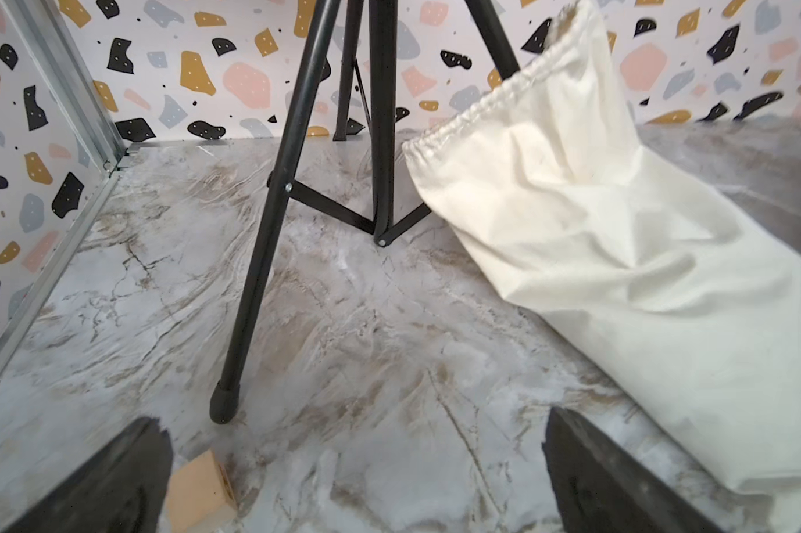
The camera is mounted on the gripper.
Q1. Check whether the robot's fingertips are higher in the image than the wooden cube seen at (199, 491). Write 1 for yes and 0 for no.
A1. 1

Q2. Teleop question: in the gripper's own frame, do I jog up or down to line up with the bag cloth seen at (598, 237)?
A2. down

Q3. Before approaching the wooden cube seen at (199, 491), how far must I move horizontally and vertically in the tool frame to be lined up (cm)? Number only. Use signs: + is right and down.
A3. [-8.6, 13.5]

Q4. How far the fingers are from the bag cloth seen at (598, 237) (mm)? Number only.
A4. 217

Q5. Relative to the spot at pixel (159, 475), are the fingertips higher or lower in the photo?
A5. higher

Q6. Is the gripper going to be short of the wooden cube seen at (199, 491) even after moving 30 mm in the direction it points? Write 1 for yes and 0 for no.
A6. 1

